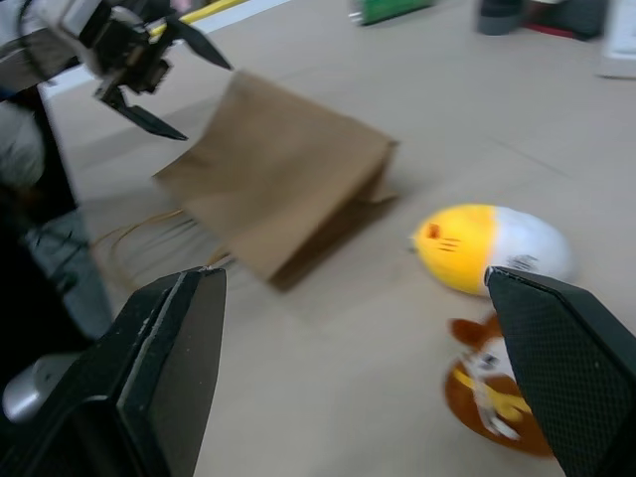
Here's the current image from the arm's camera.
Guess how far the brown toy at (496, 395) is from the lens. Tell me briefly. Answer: About 0.178 metres.
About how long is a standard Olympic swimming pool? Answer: 50 metres
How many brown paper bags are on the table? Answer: One
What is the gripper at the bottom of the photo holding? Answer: Nothing
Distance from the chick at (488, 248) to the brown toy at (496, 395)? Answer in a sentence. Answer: That's roughly 0.088 metres.
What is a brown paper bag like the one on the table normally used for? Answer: Carrying or packing items
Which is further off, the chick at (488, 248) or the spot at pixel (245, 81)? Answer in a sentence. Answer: The spot at pixel (245, 81) is more distant.
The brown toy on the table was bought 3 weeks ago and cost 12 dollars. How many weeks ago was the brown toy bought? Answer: The brown toy was bought 3 weeks ago.
